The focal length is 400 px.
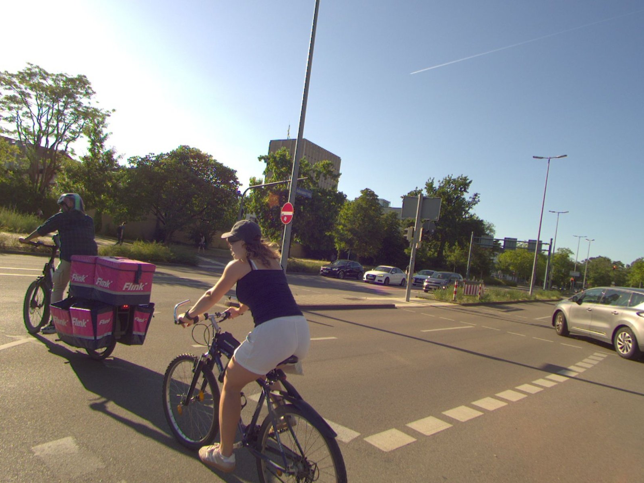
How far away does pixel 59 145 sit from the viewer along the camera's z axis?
46.2 meters

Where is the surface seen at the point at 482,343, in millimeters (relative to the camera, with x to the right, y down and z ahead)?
(3677, 2265, 9192)

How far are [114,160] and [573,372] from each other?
67.8 feet

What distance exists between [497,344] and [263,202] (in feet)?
121

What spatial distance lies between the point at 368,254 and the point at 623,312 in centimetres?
5188

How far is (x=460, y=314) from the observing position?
15.3 meters

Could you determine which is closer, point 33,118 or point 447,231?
point 33,118

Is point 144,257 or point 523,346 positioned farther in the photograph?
point 144,257

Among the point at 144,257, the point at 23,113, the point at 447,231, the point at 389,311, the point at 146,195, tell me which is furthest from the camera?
the point at 447,231

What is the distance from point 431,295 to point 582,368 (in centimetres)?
1672

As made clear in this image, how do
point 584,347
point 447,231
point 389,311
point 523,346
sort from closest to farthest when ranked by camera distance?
point 523,346 → point 584,347 → point 389,311 → point 447,231

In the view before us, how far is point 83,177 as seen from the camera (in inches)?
741

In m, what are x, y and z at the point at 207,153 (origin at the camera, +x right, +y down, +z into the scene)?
(-9.21, -6.75, 31.74)

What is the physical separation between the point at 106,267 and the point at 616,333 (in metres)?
11.4

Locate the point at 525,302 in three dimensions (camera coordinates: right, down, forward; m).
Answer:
(13.82, 4.02, 27.49)

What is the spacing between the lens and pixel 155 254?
72.0 ft

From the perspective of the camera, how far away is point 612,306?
10431 millimetres

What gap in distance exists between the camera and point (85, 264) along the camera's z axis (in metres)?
4.23

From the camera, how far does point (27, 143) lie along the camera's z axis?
47.1 meters

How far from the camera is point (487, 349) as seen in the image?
8726 millimetres

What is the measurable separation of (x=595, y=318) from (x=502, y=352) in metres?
4.23

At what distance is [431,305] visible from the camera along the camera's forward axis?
1702 centimetres

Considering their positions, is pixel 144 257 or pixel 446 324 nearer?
pixel 446 324
